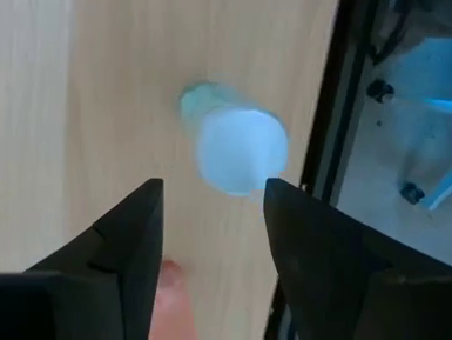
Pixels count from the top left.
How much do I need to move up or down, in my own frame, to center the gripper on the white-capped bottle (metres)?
0.013m up
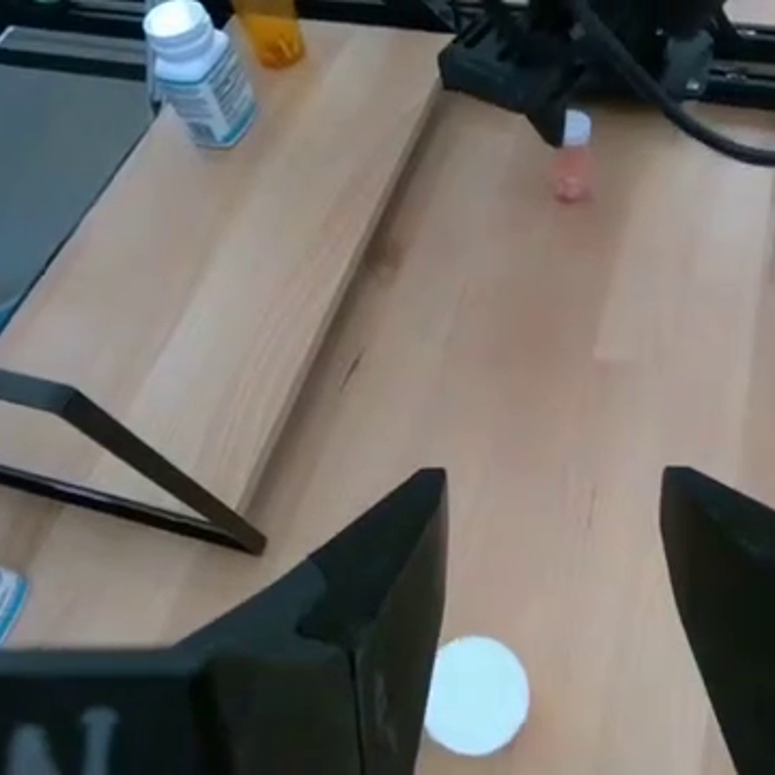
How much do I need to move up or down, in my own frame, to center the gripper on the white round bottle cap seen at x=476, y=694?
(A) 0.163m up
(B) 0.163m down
B
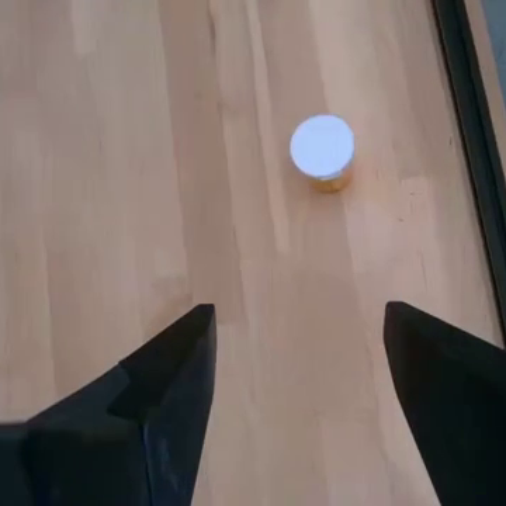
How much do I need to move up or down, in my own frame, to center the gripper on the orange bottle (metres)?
0.007m up
